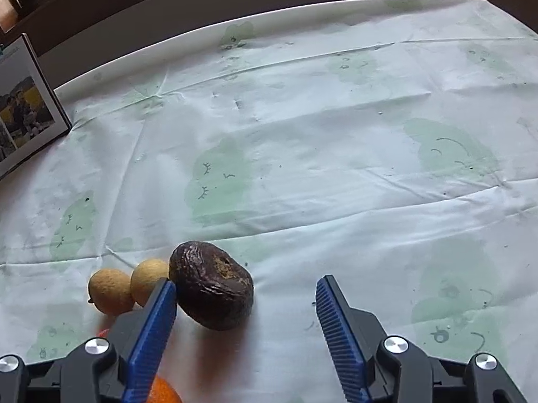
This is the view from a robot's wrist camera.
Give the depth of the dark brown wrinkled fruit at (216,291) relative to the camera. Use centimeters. Around 12.3 centimeters.
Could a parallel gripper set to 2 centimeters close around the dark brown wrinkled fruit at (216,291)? no
